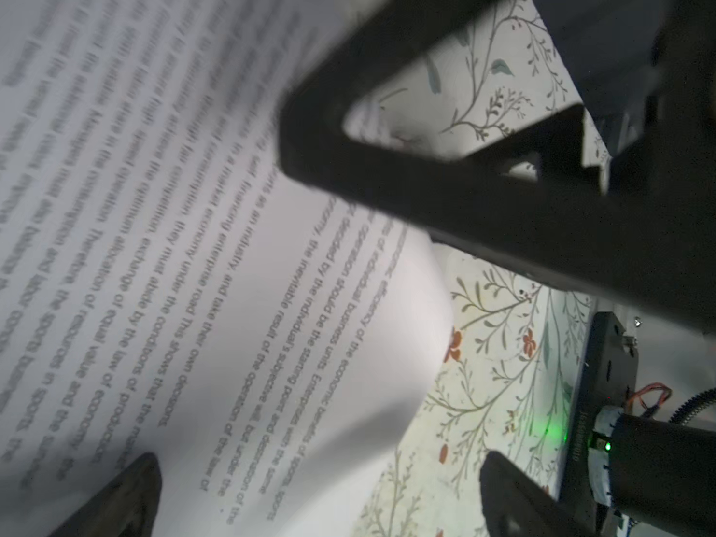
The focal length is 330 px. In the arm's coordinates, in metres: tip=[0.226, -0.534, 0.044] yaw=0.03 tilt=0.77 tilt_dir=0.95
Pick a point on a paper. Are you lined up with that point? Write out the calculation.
Paper: at (114, 298)
Spot straight below the gripper: (278, 444)
Error right in the picture ≈ -0.053 m
Error up in the picture ≈ 0.047 m
Picture right, in the arm's axes = (cos(yaw), sin(yaw)) = (cos(0.03), sin(0.03)) = (1.000, 0.030)
Picture up, in the arm's axes = (-sin(yaw), cos(yaw)) = (-0.030, 1.000)
Move = error right × picture right + error up × picture up = -0.053 × (1.000, 0.030) + 0.047 × (-0.030, 1.000) = (-0.054, 0.045) m
Goal = tip + move = (0.226, -0.534) + (-0.054, 0.045) = (0.172, -0.489) m
Length of the move = √((-0.054)² + 0.045²) = 0.070 m
Lined up (within 0.02 m)? 0.070 ≥ 0.02, so no
